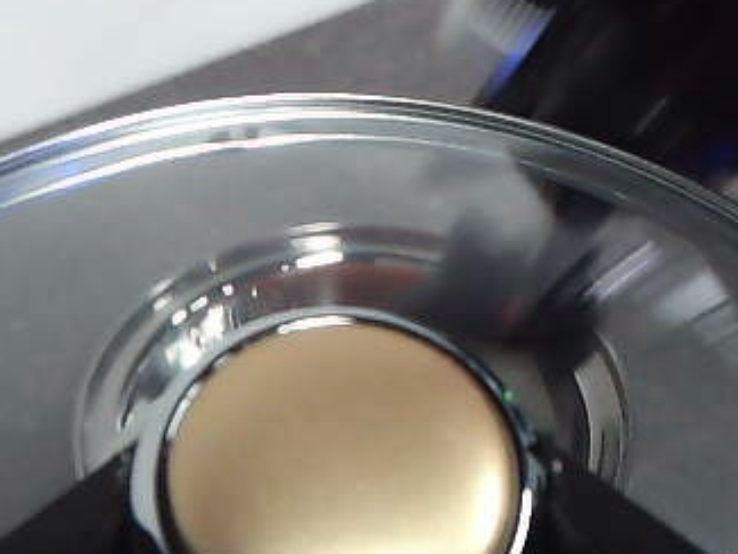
does the camera sit more than 80 millimetres from the surface at (282, 223)
Yes
which is deeper the surface at (555, 103) or the surface at (366, 384)
The surface at (555, 103)
Need depth of the surface at (30, 548) from the camera. Write numbers in words.
Ninety-nine millimetres
From the camera, how far is the surface at (37, 5)? Write numbers in words.
Eight hundred fourteen millimetres
how far between the surface at (555, 103) and the surface at (366, 384)
Write numbers in words.
One hundred ninety-three millimetres
From where this photo was taken, how far away is the surface at (573, 237)? Write numbers in words.
Two hundred one millimetres
